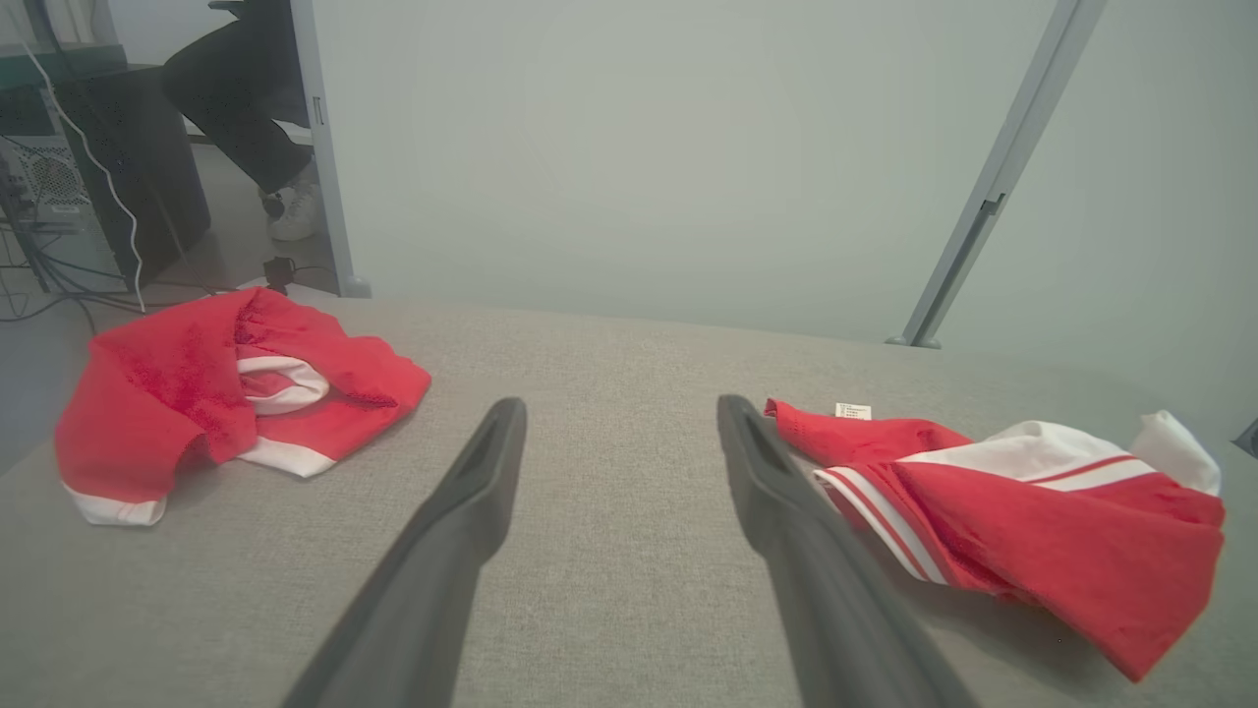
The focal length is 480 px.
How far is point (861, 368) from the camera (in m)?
0.47
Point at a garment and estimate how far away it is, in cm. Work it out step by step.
Position in the image: (233, 377)
Endpoints: (206, 298), (256, 461)
Apparent size = √((256 − 206)² + (461 − 298)²) = 170 px
Physical size ≈ 10.3 cm
Distance = focal length × physical size ÷ apparent size = 480 × 10.3 ÷ 170 = 29.1 cm
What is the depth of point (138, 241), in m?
1.17
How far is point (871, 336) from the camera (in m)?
0.88
